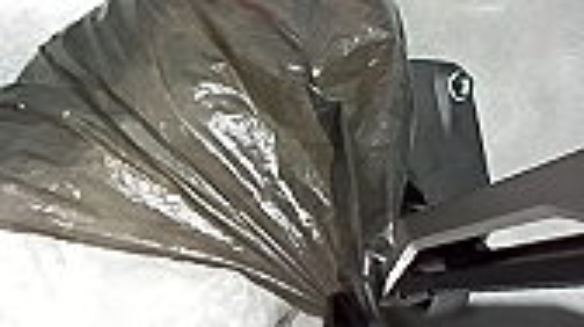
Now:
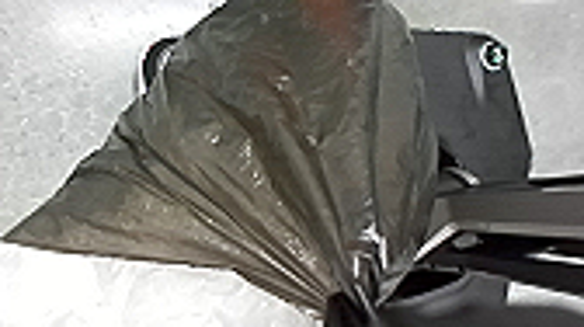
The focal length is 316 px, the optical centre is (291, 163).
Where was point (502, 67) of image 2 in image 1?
[467, 98]
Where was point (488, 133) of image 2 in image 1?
[452, 165]
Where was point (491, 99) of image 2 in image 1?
[457, 130]
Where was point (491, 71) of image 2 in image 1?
[458, 102]
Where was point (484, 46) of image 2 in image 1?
[453, 76]
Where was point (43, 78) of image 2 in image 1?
out of view
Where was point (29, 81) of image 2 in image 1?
out of view
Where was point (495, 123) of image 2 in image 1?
[459, 154]
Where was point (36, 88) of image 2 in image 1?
out of view
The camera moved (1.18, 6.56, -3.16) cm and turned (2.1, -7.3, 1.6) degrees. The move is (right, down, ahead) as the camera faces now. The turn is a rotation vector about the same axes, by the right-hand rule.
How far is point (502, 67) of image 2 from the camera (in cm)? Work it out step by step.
Match in image 1: (467, 98)
Lens distortion: small
With the camera's turn undone = (467, 98) rotated by (-2.1, 7.3, -1.6) degrees = (521, 99)
Disparity in y = 99 − 67 = 32 px
Pixels from centre = 99 − 163 = -64 px
Depth = (focal length × move down − pixels from centre × move ahead) / disparity = (316 × 6.56 − (-64) × (-3.16)) / 32 = (2072.96 − 202.24) / 32 = 1870.72 / 32 = 58.5 cm
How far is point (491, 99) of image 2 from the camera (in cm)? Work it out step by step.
Match in image 1: (457, 130)
Lens distortion: small
With the camera's turn undone = (457, 130) rotated by (-2.1, 7.3, -1.6) degrees = (511, 134)
Disparity in y = 134 − 99 = 35 px
Pixels from centre = 134 − 163 = -29 px
Depth = (focal length × move down − pixels from centre × move ahead) / disparity = (316 × 6.56 − (-29) × (-3.16)) / 35 = (2072.96 − 91.64) / 35 = 1981.32 / 35 = 56.6 cm
